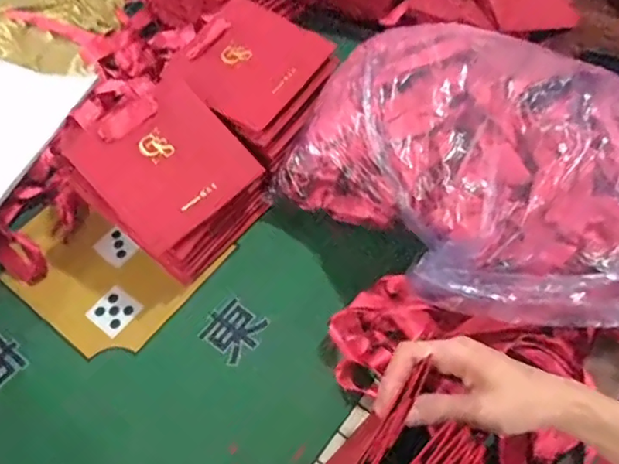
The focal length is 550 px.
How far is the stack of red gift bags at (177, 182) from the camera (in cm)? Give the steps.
Endpoints: (65, 128), (206, 268)
Real size ≈ 20.8 cm
Size in the image = √((206 - 65)² + (268 - 128)²) = 199 px
Distance = focal length · real size / size in the image = 550 · 20.8 / 199 = 57.5 cm
